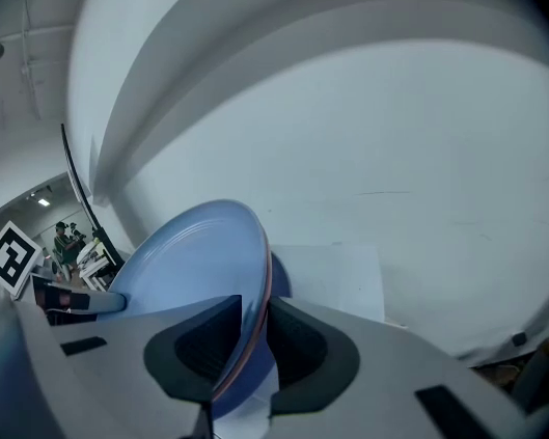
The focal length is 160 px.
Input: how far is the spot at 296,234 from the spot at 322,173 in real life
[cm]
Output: 17.0
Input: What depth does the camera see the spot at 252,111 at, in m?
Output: 0.302
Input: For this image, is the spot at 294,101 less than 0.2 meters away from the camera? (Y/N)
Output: N.
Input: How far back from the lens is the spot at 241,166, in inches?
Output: 15.1
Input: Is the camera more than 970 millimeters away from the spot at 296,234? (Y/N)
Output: N.
